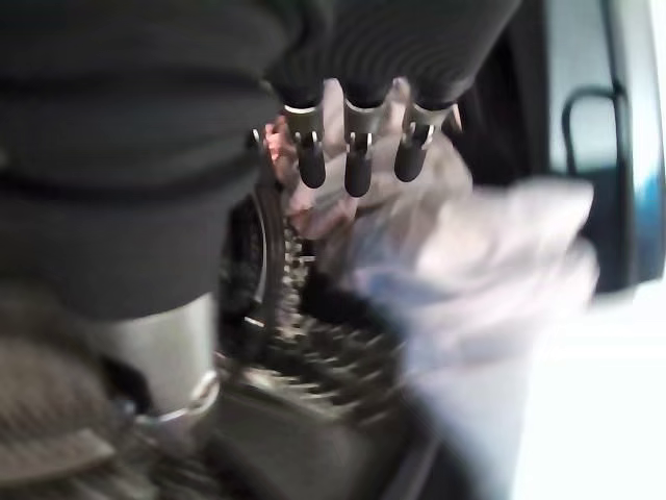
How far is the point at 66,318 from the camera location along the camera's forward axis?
0.111 m

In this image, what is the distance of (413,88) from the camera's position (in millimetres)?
84

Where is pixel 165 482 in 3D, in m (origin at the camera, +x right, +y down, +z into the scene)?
(-0.059, 0.084, 0.128)

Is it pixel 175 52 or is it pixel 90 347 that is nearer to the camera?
pixel 175 52

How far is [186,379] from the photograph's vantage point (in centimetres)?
8.4

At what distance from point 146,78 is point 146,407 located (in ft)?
0.261

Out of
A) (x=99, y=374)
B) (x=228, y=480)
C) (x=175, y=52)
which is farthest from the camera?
(x=228, y=480)

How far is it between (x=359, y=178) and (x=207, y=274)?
0.106 meters

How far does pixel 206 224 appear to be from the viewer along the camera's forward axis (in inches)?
2.37

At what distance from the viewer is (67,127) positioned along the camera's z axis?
41mm

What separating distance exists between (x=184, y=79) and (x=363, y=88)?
0.077 metres

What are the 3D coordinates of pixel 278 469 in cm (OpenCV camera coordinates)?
(-1.7, 9.0, 14.6)

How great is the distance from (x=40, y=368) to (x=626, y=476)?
9.59 inches

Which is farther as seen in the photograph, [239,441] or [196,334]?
[239,441]

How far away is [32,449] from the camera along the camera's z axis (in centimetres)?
10.9

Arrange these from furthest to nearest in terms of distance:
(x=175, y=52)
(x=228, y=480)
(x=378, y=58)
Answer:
(x=228, y=480) > (x=378, y=58) > (x=175, y=52)

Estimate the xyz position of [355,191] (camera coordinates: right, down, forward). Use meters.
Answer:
(0.019, -0.037, 0.163)

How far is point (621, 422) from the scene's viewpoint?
0.149 meters

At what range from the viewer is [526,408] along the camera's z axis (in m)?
0.158

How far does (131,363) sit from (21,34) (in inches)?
2.54

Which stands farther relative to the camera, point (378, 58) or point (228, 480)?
point (228, 480)

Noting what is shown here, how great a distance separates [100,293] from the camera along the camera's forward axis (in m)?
0.061

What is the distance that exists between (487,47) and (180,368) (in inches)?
4.03
